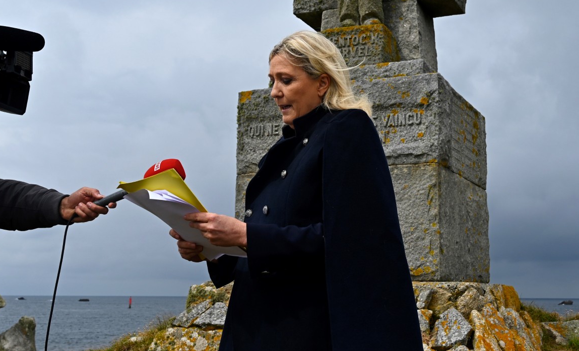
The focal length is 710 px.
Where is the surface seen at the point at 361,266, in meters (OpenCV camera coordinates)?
(0.21, 0.27, 2.12)

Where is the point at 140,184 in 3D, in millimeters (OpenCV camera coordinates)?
(-454, 26, 2184)

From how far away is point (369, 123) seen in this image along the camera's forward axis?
2.25m

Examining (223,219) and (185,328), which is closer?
(223,219)

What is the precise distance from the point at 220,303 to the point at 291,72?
314 centimetres

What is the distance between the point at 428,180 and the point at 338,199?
121 inches

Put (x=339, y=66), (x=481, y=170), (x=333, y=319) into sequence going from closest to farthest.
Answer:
(x=333, y=319), (x=339, y=66), (x=481, y=170)

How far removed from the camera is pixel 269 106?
581cm

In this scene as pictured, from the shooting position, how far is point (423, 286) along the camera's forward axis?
4863 millimetres

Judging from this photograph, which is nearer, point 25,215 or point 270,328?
point 270,328

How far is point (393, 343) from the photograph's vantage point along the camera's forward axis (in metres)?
2.12

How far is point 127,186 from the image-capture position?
2.19m

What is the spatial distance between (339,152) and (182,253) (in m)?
0.72

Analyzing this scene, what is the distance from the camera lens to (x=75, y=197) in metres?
2.77

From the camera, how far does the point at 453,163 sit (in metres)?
5.41

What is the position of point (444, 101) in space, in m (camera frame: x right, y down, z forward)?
(1.14, -0.55, 5.24)

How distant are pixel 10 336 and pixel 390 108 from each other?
49.5 ft

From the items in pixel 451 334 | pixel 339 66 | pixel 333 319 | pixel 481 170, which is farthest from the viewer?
pixel 481 170

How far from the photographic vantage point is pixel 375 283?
84.0 inches

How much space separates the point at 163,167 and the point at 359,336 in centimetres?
83

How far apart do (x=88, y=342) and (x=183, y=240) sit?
42272 mm

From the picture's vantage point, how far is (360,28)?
230 inches
